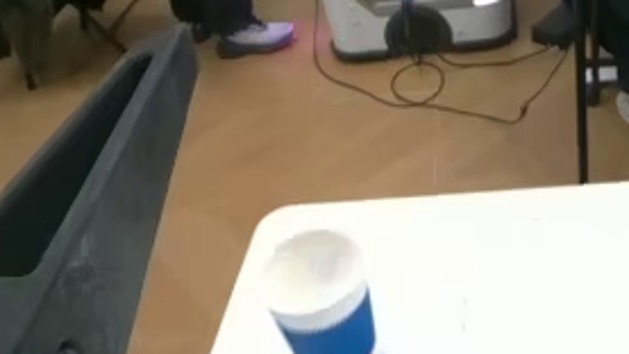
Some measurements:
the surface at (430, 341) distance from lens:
0.55 metres
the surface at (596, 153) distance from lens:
1.68 metres
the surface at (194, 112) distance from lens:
2.25 metres
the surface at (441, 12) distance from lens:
2.09 metres
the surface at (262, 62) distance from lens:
2.39 metres
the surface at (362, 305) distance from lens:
0.51 metres
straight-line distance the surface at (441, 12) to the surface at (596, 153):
0.67 metres
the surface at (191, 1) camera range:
2.35 metres
